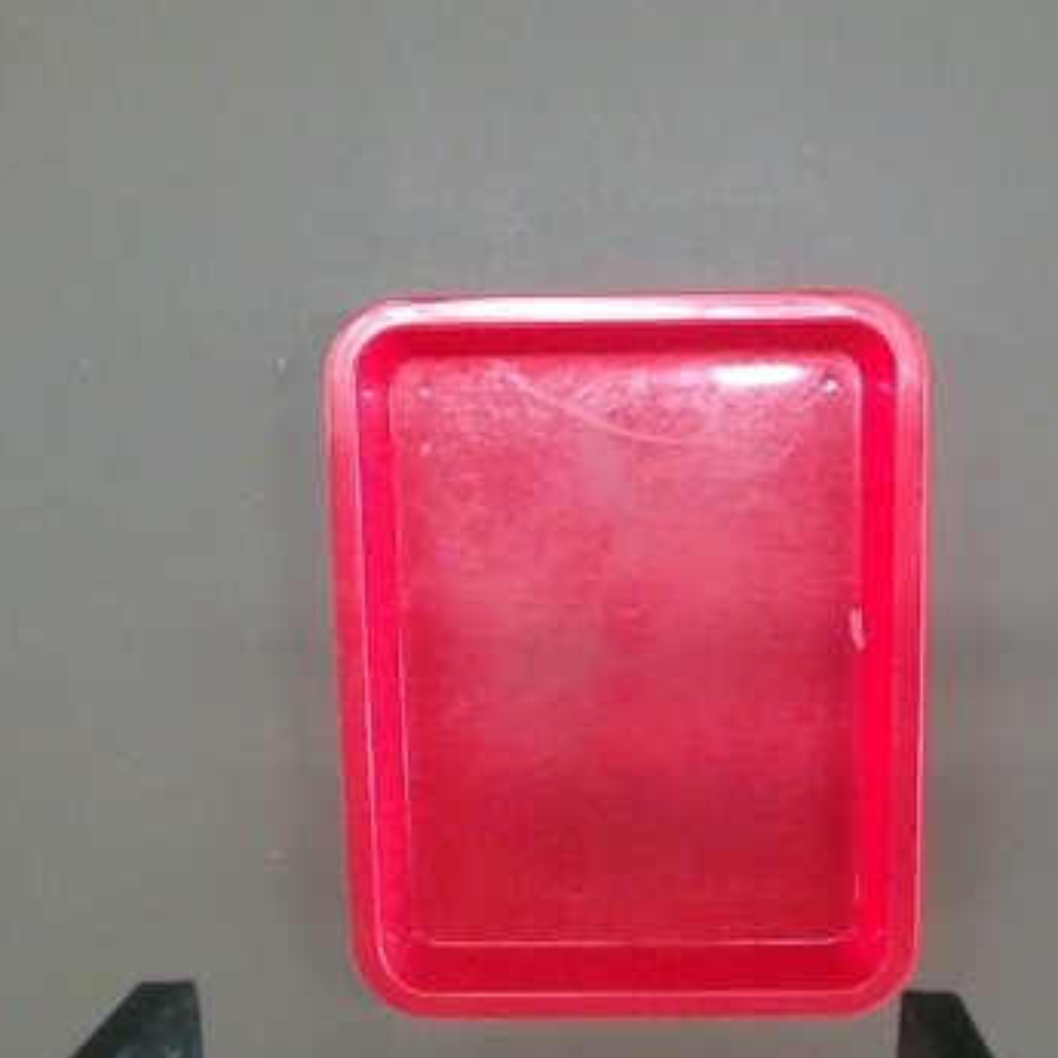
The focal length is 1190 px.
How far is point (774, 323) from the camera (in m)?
0.527
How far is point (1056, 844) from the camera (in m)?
0.576
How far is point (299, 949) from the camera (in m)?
0.590
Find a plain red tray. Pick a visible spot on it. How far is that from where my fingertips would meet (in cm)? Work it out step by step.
Where the fingertips would meet: at (561, 1016), depth ≈ 16.4 cm
Plain red tray: at (627, 519), depth ≈ 55.9 cm
Forward = object depth - fingertip depth = 55.9 - 16.4 = 39.5 cm
Right of the fingertips ≈ 0.5 cm
Down from the fingertips ≈ -9.0 cm
Distance = √(forward² + right² + down²) = √(39.5² + 0.5² + (-9.0)²) = 40.5 cm
